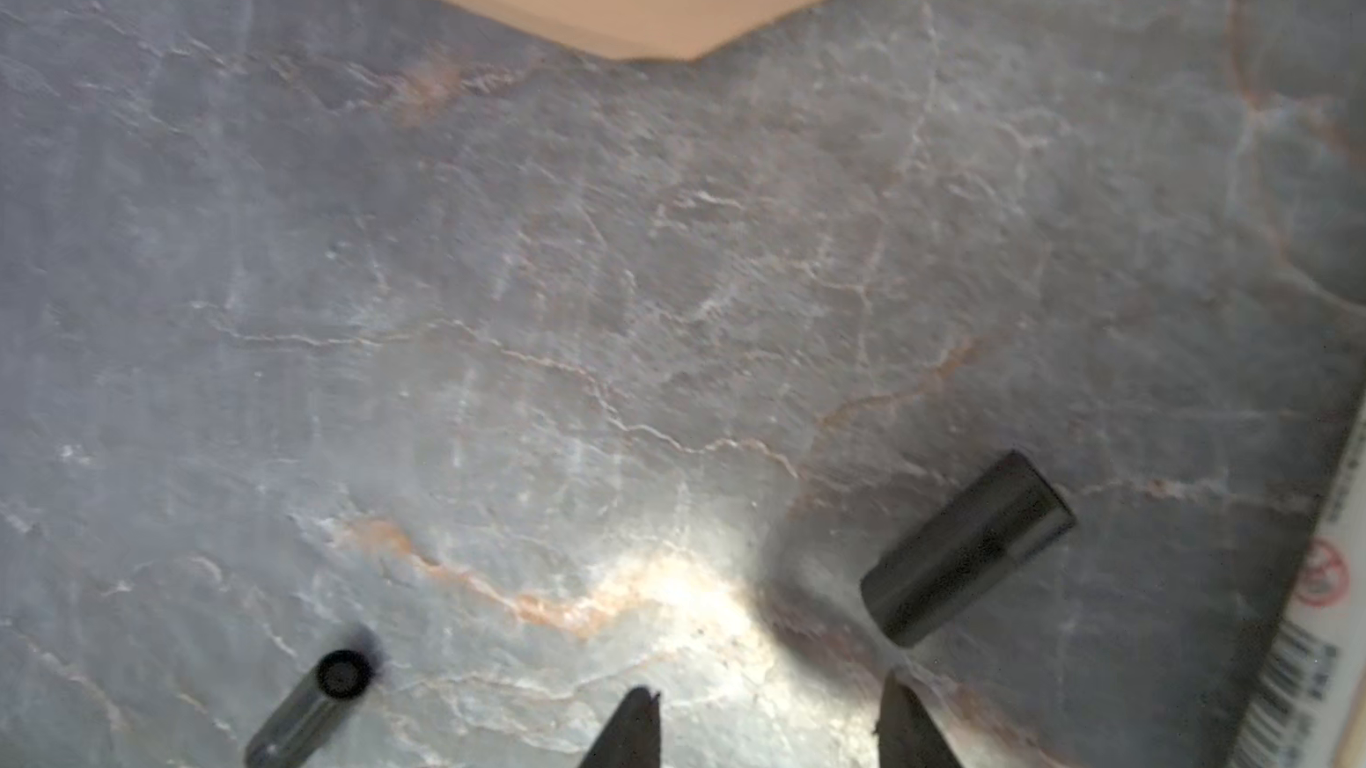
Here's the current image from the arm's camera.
> The pen cap near (965, 545) — real length?
Approx. 3.7 centimetres.
